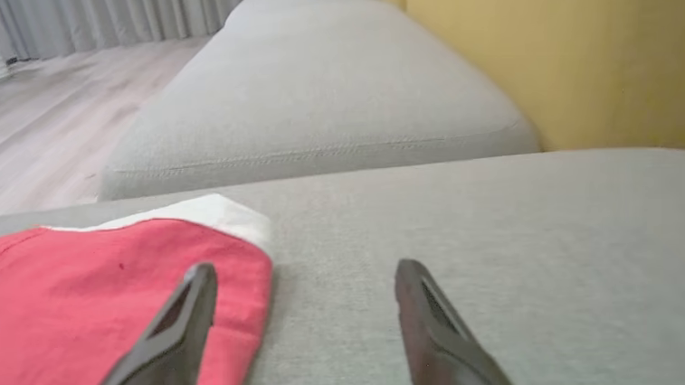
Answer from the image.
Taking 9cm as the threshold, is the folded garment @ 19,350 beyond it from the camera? yes
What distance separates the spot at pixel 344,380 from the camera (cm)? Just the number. 17.9
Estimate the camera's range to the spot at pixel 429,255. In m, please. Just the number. 0.256
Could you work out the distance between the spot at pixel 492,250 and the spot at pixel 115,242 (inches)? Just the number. 7.9
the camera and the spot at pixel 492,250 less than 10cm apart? no
